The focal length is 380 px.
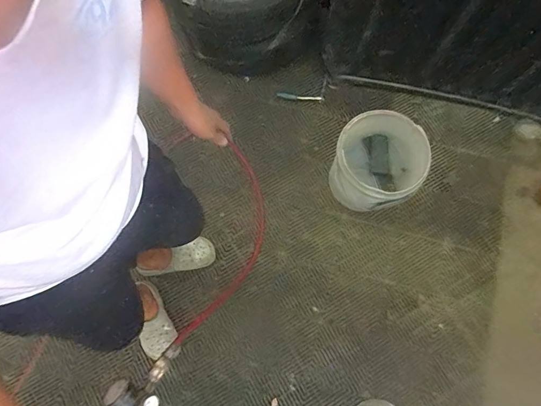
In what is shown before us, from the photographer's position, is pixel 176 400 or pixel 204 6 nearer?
pixel 176 400

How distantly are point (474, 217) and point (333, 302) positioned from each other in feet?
2.165

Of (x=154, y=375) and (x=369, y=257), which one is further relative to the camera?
(x=369, y=257)

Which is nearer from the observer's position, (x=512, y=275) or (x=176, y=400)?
(x=176, y=400)

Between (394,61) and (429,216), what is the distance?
62.3cm

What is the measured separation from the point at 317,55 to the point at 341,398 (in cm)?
129.5

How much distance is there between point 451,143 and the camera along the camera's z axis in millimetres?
1548

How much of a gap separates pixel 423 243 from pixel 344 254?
30.6cm

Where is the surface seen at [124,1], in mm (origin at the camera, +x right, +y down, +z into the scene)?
(-122, -169, 316)

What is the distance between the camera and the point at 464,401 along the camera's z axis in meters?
1.209

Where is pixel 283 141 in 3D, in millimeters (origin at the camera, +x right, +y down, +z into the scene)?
(57, -259, 1599)

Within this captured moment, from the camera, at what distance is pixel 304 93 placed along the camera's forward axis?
1.596m

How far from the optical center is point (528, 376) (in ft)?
4.810

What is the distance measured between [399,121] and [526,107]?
2.688 feet

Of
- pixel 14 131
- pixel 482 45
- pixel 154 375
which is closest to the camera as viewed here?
pixel 14 131

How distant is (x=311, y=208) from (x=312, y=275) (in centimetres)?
26.2

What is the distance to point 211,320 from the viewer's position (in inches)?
56.90

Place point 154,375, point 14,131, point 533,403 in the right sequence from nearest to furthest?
point 14,131 → point 154,375 → point 533,403

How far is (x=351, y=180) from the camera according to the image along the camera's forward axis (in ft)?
3.848

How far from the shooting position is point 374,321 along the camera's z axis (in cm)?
137.1

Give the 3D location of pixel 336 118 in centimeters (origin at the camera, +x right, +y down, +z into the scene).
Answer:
(27.6, -34.9, 156.5)

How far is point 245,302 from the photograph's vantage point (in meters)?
1.442

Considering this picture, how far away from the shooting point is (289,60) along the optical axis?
5.189 ft
